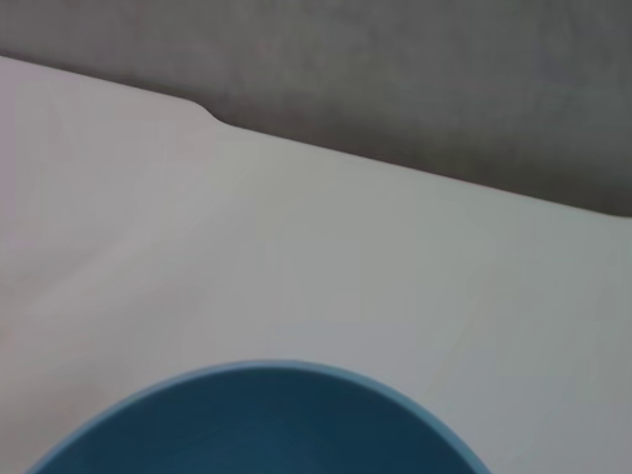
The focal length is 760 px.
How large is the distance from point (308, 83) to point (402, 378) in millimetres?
305

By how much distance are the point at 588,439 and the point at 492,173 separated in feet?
0.91

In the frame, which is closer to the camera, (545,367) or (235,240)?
(545,367)

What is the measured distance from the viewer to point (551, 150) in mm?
563

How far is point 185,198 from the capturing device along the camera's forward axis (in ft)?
1.79

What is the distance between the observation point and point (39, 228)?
0.51 m

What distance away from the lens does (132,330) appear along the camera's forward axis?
0.43m

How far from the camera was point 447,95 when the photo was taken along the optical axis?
574 mm

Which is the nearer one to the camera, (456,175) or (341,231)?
(341,231)

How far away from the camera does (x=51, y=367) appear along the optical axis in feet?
1.32

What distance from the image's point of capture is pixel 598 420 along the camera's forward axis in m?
0.38

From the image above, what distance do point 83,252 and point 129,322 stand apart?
0.264ft

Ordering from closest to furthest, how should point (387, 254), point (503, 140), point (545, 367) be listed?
point (545, 367) → point (387, 254) → point (503, 140)

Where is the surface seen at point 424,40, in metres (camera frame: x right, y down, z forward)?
(0.080, -0.145, 0.554)

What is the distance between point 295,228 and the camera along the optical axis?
0.51m

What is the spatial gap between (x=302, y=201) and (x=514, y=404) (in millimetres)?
223

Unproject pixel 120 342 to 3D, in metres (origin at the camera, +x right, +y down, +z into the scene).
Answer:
(-0.106, 0.057, 0.419)

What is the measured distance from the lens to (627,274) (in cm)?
47.6

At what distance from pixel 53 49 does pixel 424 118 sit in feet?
1.21

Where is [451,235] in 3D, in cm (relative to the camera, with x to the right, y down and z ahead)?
(9.2, -0.1, 51.0)

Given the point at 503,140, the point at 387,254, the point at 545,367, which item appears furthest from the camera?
the point at 503,140

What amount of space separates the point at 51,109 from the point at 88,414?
36.3 cm

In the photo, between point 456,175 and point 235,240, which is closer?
point 235,240
